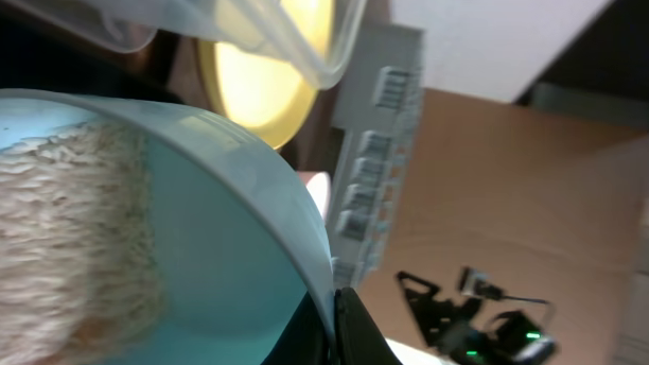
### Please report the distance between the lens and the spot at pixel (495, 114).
106.3 centimeters

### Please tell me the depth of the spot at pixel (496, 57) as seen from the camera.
80.9 centimeters

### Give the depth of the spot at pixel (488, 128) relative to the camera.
106.3 centimeters

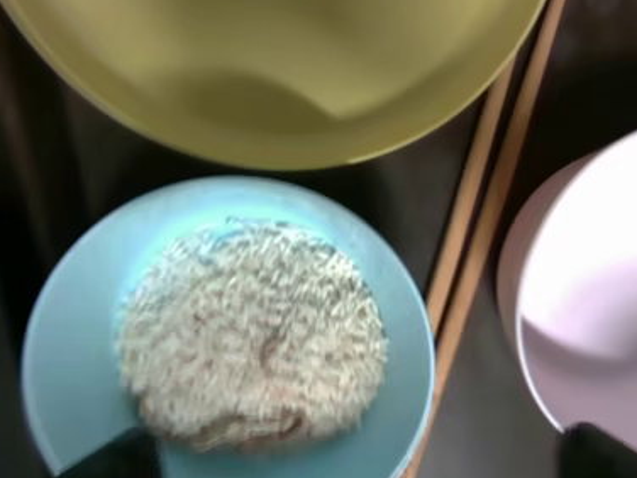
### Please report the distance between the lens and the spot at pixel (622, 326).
22.0 centimeters

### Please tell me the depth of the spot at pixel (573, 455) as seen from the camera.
8.4 centimeters

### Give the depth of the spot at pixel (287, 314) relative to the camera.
19.5 centimeters

